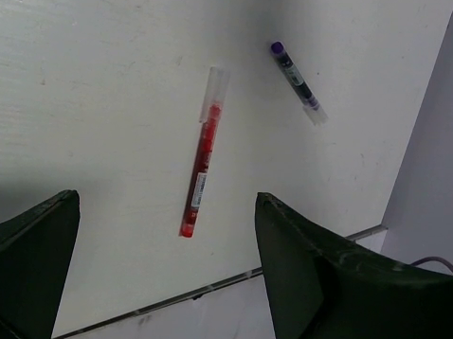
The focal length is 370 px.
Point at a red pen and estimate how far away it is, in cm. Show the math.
Pixel: (202, 154)
Edge pixels: (183, 237), (221, 69)
Size in pixels = sqrt((221 - 183)^2 + (237 - 69)^2) = 172 px
Actual size ≈ 14.0 cm
Depth = focal length * actual size / size in pixels = 370 * 14.0 / 172 = 30.1 cm
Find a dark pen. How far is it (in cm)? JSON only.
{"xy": [297, 83], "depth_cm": 36.4}
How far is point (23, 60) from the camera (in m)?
0.19
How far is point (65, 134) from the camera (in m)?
0.22
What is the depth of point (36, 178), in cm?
21.2
